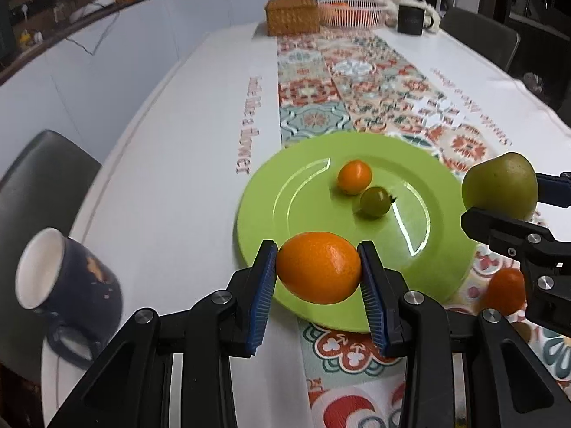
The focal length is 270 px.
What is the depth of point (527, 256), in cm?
8.6
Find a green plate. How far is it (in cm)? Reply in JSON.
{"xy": [433, 259], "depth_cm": 20.3}
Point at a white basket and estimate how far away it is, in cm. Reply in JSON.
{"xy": [351, 11], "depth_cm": 69.5}
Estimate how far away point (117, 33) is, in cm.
84.2
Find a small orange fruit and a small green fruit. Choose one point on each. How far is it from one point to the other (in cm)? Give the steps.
Small orange fruit: at (354, 177), depth: about 24.7 cm
Small green fruit: at (375, 202), depth: about 23.1 cm
Gap in the image plane: about 2.8 cm
Depth gap = 24.7 - 23.1 = 1.6 cm
Total distance = sqrt(gap in the image plane^2 + depth gap^2) = sqrt(2.8^2 + 1.6^2) = 3.2 cm
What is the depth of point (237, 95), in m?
0.438
